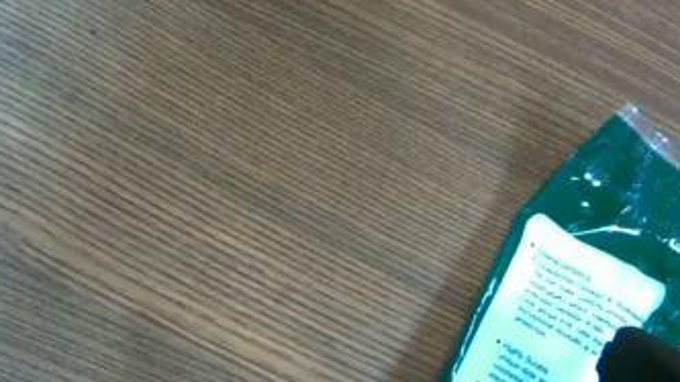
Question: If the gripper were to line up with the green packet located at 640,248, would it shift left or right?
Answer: The green packet located at 640,248? right.

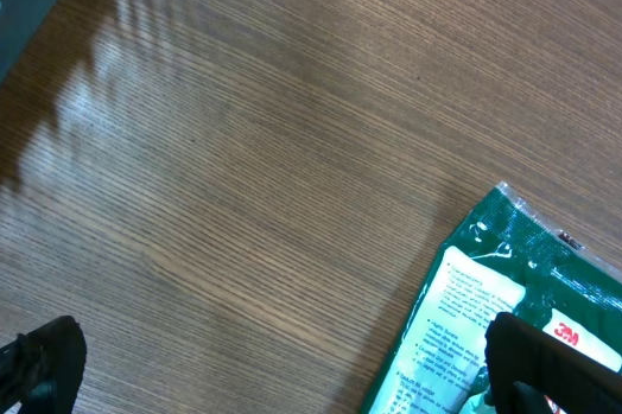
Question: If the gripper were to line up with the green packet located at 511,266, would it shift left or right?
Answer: The green packet located at 511,266? right.

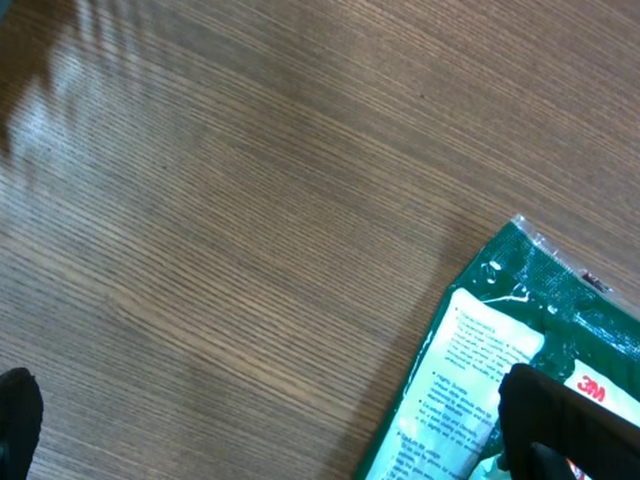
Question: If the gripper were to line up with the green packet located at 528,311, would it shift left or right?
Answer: The green packet located at 528,311? right.

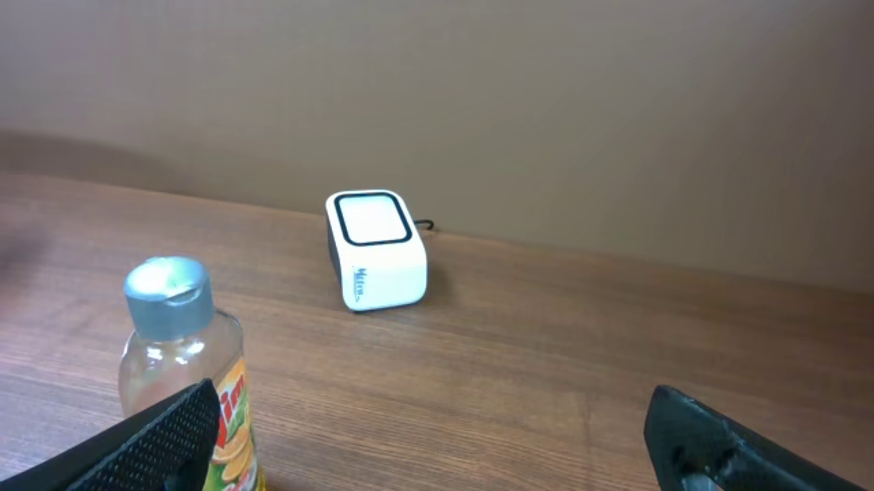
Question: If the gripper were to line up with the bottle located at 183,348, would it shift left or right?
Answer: The bottle located at 183,348? left.

